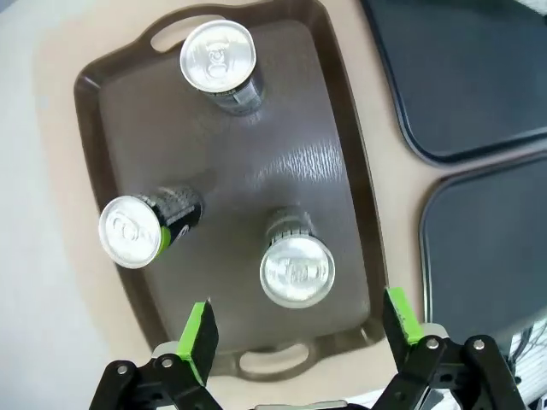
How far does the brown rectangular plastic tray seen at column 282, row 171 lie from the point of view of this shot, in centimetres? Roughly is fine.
31 cm or so.
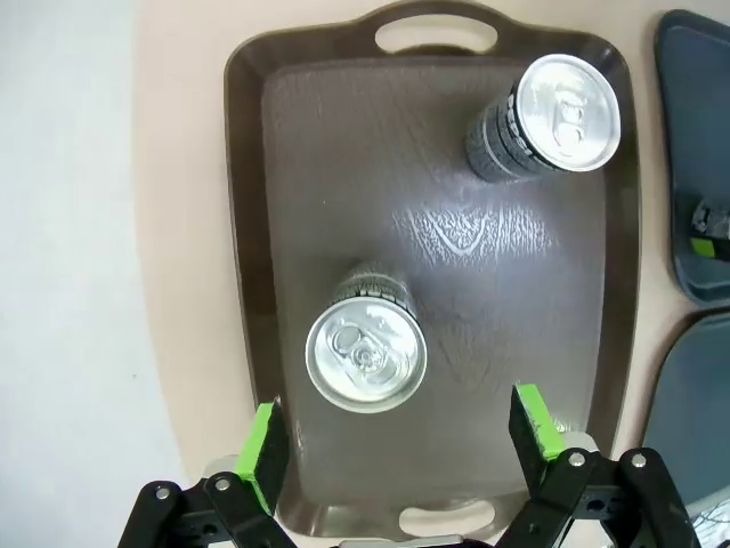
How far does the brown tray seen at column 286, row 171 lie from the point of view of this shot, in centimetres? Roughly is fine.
27 cm or so.
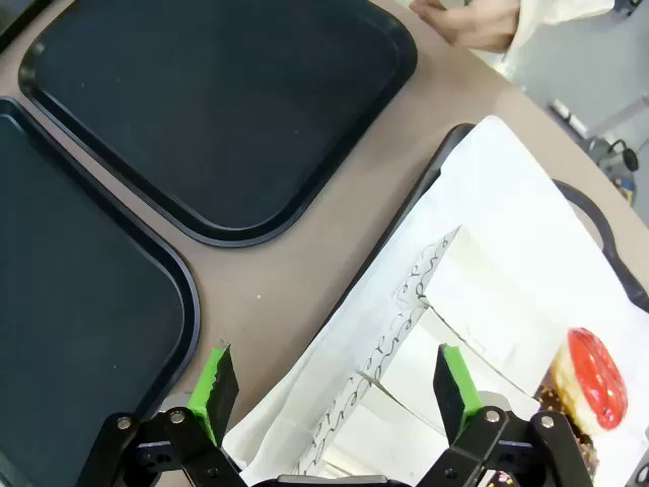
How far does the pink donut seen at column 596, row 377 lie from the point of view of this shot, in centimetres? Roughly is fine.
20 cm or so.
